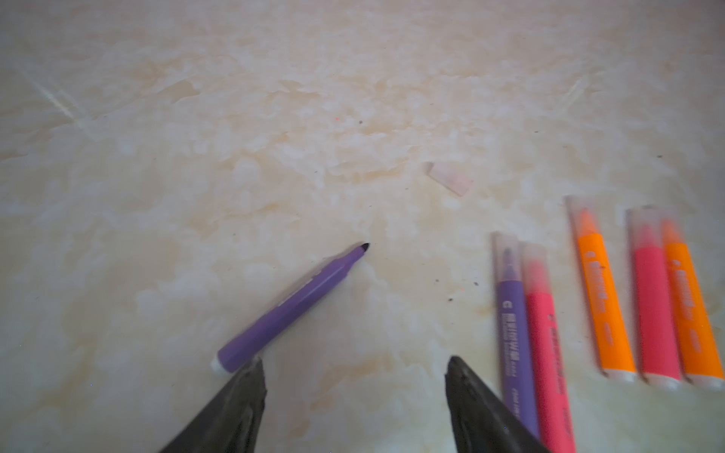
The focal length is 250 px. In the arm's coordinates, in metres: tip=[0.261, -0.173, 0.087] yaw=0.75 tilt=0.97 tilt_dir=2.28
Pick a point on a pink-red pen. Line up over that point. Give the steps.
Pink-red pen: at (549, 382)
Going straight down, the gripper lands at: (342, 374)
Error right in the picture ≈ 0.129 m
Error up in the picture ≈ -0.005 m
Picture right, in the arm's axes = (cos(yaw), sin(yaw)) = (cos(0.75), sin(0.75)) = (0.732, 0.682)
Picture up, in the arm's axes = (-sin(yaw), cos(yaw)) = (-0.682, 0.732)
Move = error right * picture right + error up * picture up = 0.129 * (0.732, 0.682) + (-0.005) * (-0.682, 0.732) = (0.098, 0.084) m
Target = tip + move = (0.261, -0.173) + (0.098, 0.084) = (0.359, -0.089) m
Length of the move = sqrt(0.098^2 + 0.084^2) = 0.129 m
Lined up already (within 0.02 m)? 0.129 >= 0.02, so no
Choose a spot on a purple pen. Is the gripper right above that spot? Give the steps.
Purple pen: at (247, 343)
Going straight down, the gripper lands at: (342, 374)
Error right in the picture ≈ -0.059 m
Error up in the picture ≈ 0.016 m
Picture right, in the arm's axes = (cos(yaw), sin(yaw)) = (cos(0.75), sin(0.75)) = (0.732, 0.682)
Picture up, in the arm's axes = (-sin(yaw), cos(yaw)) = (-0.682, 0.732)
Move = error right * picture right + error up * picture up = -0.059 * (0.732, 0.682) + 0.016 * (-0.682, 0.732) = (-0.054, -0.029) m
Target = tip + move = (0.261, -0.173) + (-0.054, -0.029) = (0.207, -0.202) m
Length of the move = sqrt((-0.054)^2 + (-0.029)^2) = 0.061 m
Lined up (within 0.02 m)? 0.061 >= 0.02, so no
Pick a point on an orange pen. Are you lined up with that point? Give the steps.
Orange pen: at (613, 343)
Going straight down, the gripper lands at: (342, 374)
Error right in the picture ≈ 0.179 m
Error up in the picture ≈ 0.016 m
Picture right, in the arm's axes = (cos(yaw), sin(yaw)) = (cos(0.75), sin(0.75)) = (0.732, 0.682)
Picture up, in the arm's axes = (-sin(yaw), cos(yaw)) = (-0.682, 0.732)
Move = error right * picture right + error up * picture up = 0.179 * (0.732, 0.682) + 0.016 * (-0.682, 0.732) = (0.120, 0.134) m
Target = tip + move = (0.261, -0.173) + (0.120, 0.134) = (0.381, -0.039) m
Length of the move = sqrt(0.120^2 + 0.134^2) = 0.180 m
Lined up (within 0.02 m)? 0.180 >= 0.02, so no
